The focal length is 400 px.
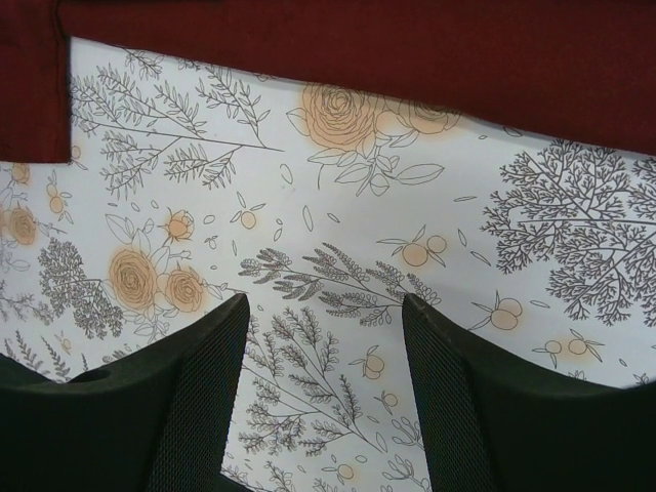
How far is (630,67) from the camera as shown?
13.9 centimetres

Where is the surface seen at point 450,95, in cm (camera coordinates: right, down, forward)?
(5.0, -6.3, 16.3)

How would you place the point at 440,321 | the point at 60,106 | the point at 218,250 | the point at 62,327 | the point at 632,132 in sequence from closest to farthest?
the point at 440,321, the point at 632,132, the point at 218,250, the point at 60,106, the point at 62,327

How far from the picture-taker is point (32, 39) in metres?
0.238

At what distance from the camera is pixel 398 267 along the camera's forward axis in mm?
189

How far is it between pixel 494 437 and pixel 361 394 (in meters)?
0.149

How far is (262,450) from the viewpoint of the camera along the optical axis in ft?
0.792

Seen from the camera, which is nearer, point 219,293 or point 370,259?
point 370,259

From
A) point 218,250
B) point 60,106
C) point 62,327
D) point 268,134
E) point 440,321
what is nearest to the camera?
point 440,321

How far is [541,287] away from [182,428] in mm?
148

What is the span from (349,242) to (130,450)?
144 millimetres

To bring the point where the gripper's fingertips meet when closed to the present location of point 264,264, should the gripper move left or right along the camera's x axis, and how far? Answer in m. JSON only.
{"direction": "left", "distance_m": 0.033}

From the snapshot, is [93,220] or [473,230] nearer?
[473,230]

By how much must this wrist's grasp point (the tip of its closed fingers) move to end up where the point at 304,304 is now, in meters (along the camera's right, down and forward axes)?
(-0.011, 0.009, 0.062)

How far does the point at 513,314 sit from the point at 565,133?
7.6 cm

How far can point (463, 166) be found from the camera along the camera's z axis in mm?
170

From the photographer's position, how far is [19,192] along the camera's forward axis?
28.0 centimetres

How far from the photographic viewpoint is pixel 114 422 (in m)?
0.057

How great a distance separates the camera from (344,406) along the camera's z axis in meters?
0.214

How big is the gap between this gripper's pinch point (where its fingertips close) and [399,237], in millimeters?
56

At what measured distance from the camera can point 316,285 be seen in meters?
0.207

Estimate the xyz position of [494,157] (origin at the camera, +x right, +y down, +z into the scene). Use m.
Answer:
(0.068, -0.038, 0.165)

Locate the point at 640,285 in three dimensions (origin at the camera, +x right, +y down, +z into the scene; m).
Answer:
(0.121, 0.014, 0.154)

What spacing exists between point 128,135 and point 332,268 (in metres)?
0.145

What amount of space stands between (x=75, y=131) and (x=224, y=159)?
0.113 meters

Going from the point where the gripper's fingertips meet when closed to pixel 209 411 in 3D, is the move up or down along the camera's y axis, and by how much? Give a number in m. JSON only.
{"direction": "down", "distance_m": 0.022}
